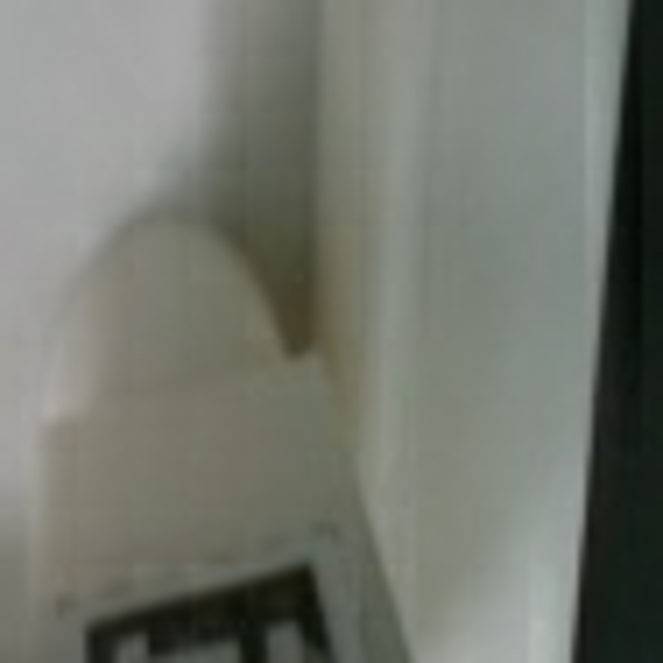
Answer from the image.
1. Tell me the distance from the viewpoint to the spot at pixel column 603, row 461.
16.5 cm
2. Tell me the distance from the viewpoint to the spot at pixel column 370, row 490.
12.5 cm
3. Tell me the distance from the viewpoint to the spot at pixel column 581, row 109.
12.1 cm
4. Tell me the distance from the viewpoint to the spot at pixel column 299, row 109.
13.9 cm
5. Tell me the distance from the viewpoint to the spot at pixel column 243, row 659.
9.0 cm
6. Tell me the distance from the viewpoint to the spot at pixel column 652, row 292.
16.1 cm
